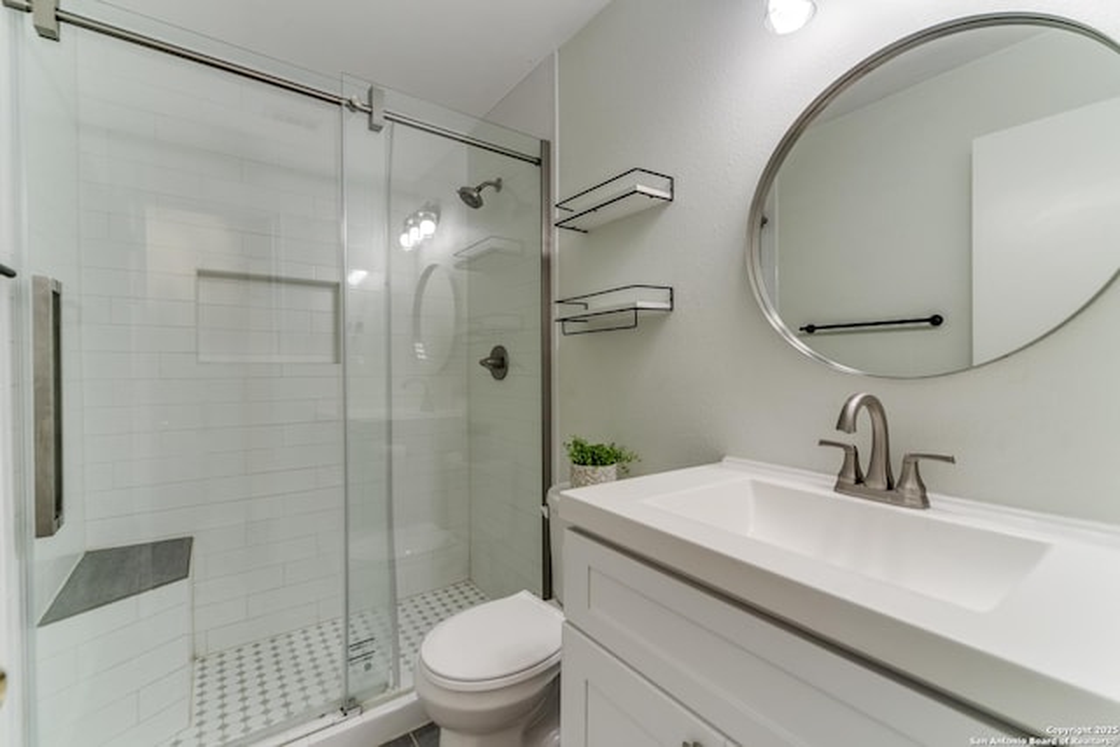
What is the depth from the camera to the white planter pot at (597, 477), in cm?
140.1
